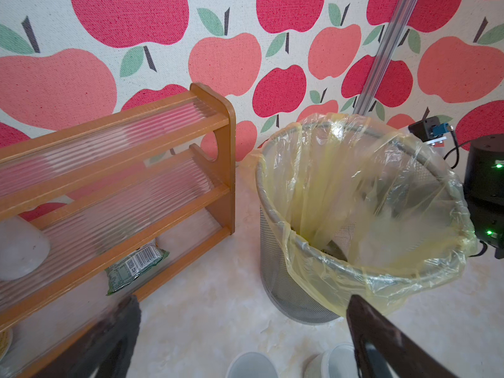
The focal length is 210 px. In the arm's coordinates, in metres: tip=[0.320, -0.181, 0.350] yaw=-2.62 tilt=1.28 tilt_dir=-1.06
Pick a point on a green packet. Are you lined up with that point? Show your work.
Green packet: pixel (123, 272)
Spot straight below the gripper: below the picture
Gap right in the picture: about -0.222 m
Gap up in the picture: about 0.151 m
Picture right, in the arm's axes = (cos(yaw), sin(yaw)) = (cos(-2.62), sin(-2.62)) = (-0.867, -0.498)
Picture up, in the arm's axes = (-sin(yaw), cos(yaw)) = (0.498, -0.867)
Move = gap right * picture right + gap up * picture up = -0.222 * (-0.867, -0.498) + 0.151 * (0.498, -0.867) = (0.268, -0.020) m
Goal = tip + move = (0.320, -0.181) + (0.268, -0.020) = (0.588, -0.201) m
Length of the move = sqrt(0.268^2 + (-0.020)^2) = 0.269 m
Lined up (within 0.02 m)? 0.269 >= 0.02, so no
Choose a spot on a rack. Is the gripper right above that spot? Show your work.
Rack: pixel (1, 183)
Spot straight below the gripper: below the picture
Gap right in the picture: about -0.231 m
Gap up in the picture: about 0.113 m
Picture right, in the arm's axes = (cos(yaw), sin(yaw)) = (cos(-2.62), sin(-2.62)) = (-0.867, -0.498)
Picture up, in the arm's axes = (-sin(yaw), cos(yaw)) = (0.498, -0.867)
Move = gap right * picture right + gap up * picture up = -0.231 * (-0.867, -0.498) + 0.113 * (0.498, -0.867) = (0.257, 0.017) m
Goal = tip + move = (0.320, -0.181) + (0.257, 0.017) = (0.577, -0.164) m
Length of the move = sqrt(0.257^2 + 0.017^2) = 0.258 m
Lined up (within 0.02 m)? 0.258 >= 0.02, so no
